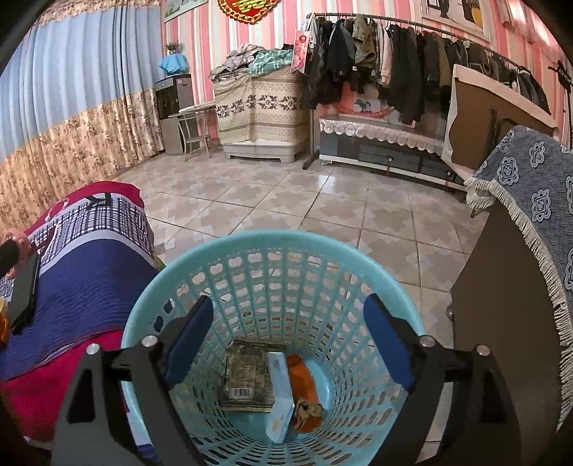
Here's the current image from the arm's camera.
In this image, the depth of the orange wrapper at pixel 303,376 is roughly 306mm.
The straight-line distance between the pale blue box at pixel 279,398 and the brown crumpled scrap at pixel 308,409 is 46mm.
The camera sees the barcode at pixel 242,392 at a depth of 268mm.
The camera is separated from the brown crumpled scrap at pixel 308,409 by 247mm.
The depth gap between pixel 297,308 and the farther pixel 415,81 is 705mm.
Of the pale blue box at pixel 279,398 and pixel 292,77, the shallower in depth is the pale blue box at pixel 279,398.
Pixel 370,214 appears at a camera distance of 1185mm.
